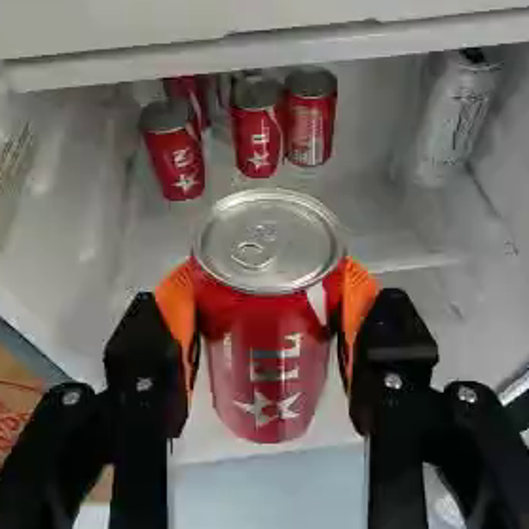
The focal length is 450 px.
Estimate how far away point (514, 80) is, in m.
0.388
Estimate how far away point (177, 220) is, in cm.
48.9
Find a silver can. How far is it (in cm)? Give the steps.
Position in the image: (457, 109)
Edge pixels: (425, 109), (483, 128)
Size in the image = sqrt((483 - 425)**2 + (128 - 109)**2) = 61 px
Actual size ~ 5.9 cm
Distance = focal length * actual size / size in the image = 450 * 5.9 / 61 = 43.5 cm
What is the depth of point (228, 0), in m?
0.213
